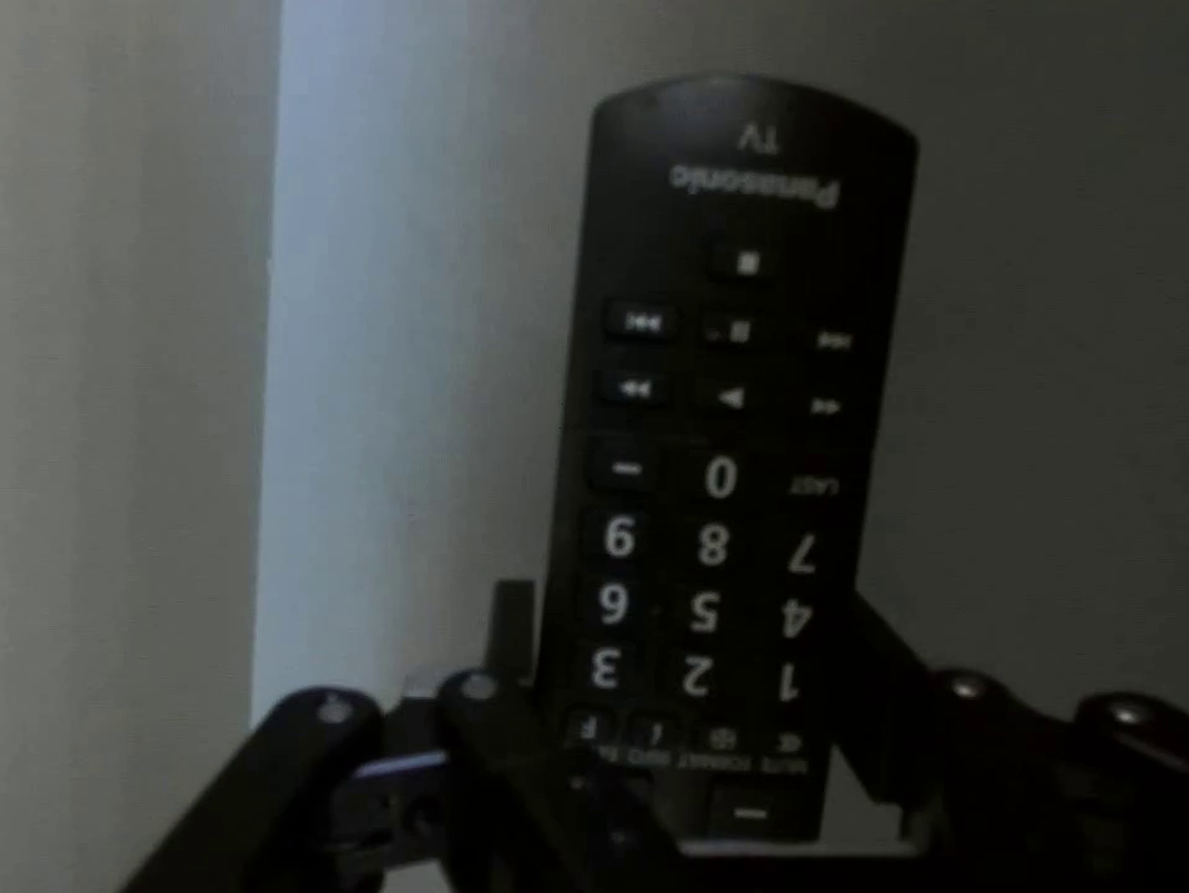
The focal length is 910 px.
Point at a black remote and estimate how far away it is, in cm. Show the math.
Pixel: (748, 186)
Edges: (562, 436), (867, 480)
Size in the image = sqrt((867 - 562)^2 + (480 - 436)^2) = 308 px
Real size ≈ 4.6 cm
Distance = focal length * real size / size in the image = 910 * 4.6 / 308 = 13.6 cm
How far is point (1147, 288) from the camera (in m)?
0.210
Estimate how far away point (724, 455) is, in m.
0.136
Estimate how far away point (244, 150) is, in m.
0.213
